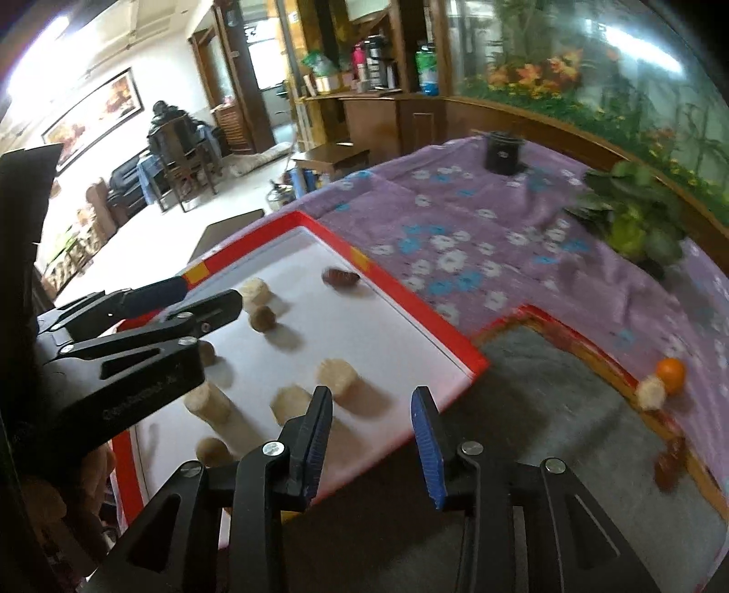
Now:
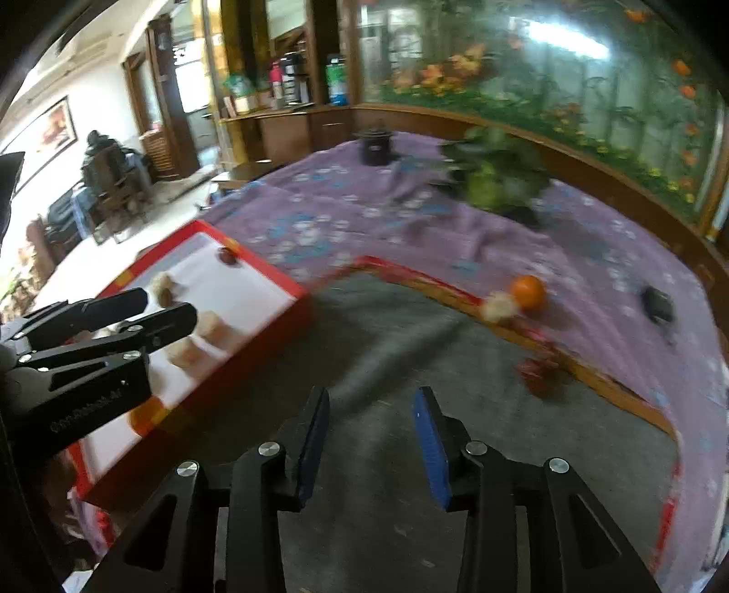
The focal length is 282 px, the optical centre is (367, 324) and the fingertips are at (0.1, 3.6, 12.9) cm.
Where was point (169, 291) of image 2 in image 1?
[269, 312]
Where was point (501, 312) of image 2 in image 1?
[655, 401]
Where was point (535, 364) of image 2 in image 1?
[664, 456]
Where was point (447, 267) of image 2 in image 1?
[607, 333]
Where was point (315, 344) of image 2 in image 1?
[479, 421]
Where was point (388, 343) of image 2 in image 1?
[559, 429]
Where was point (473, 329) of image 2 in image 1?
[628, 415]
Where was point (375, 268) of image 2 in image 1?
[540, 324]
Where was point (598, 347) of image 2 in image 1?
[704, 435]
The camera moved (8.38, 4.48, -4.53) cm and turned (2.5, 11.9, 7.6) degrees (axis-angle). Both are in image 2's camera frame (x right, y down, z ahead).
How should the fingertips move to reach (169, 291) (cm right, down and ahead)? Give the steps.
Match in image 1: (269, 312)
Lens distortion: too large to triangulate
Estimated depth ≈ 23.0 cm
Right of the camera ≈ -19.8 cm
Down from the camera ≈ -3.3 cm
Offset = (right, down, depth) - fingertips = (-19.8, -3.3, 23.0) - (0.1, 3.6, 12.9) = (-19.9, -6.9, 10.1) cm
Between the fingers? no
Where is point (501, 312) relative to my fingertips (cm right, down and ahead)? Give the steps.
Match in image 1: (655, 401)
Lens distortion: too large to triangulate
Estimated depth ≈ 19.9 cm
Right of the camera ≈ 10.3 cm
Down from the camera ≈ -0.9 cm
Offset = (right, down, depth) - fingertips = (10.3, -0.9, 19.9) - (0.1, 3.6, 12.9) = (10.2, -4.5, 7.0) cm
Between the fingers? no
